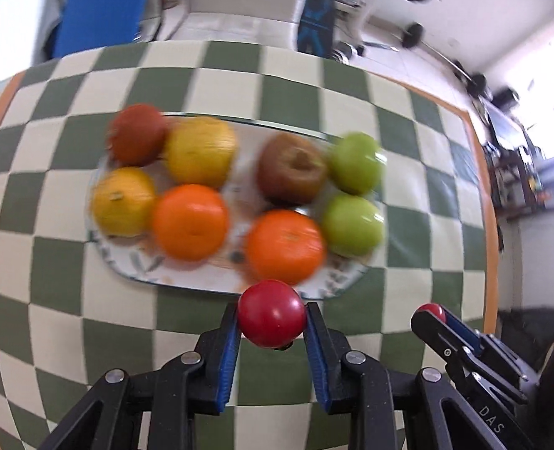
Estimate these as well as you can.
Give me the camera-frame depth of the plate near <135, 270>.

Approximately 187 millimetres

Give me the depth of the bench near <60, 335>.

Approximately 175 millimetres

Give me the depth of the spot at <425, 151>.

Approximately 333 millimetres

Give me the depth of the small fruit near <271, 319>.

Approximately 102 millimetres

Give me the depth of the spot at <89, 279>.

Approximately 197 millimetres

